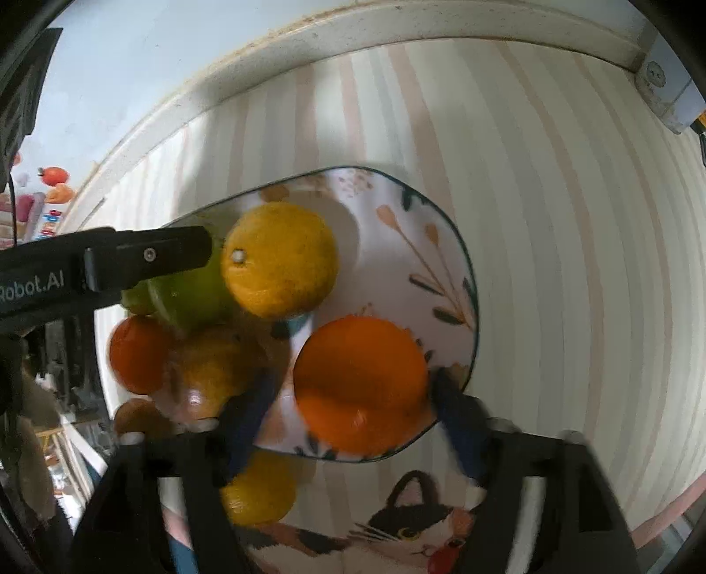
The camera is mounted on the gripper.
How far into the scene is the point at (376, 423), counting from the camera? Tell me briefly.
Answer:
In this image, the depth of the point at (376, 423) is roughly 9.9 centimeters.
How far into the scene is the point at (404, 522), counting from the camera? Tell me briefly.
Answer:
In this image, the depth of the point at (404, 522) is roughly 14.4 centimeters.
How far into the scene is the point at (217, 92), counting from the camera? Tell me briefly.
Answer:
In this image, the depth of the point at (217, 92) is roughly 18.3 centimeters.
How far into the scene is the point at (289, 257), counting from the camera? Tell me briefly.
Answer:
In this image, the depth of the point at (289, 257) is roughly 10.9 centimeters.
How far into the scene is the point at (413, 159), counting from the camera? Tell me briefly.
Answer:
In this image, the depth of the point at (413, 159) is roughly 15.0 centimeters.
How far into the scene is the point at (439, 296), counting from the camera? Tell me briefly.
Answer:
In this image, the depth of the point at (439, 296) is roughly 12.9 centimeters.
